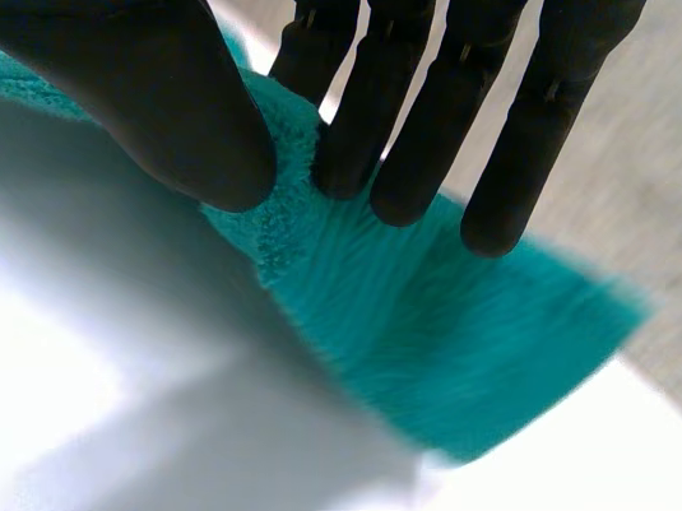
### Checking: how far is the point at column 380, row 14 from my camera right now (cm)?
12.4 cm

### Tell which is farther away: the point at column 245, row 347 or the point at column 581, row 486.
the point at column 581, row 486

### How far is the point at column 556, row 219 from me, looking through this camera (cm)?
60.7 cm

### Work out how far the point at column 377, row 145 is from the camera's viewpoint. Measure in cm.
12.9 cm

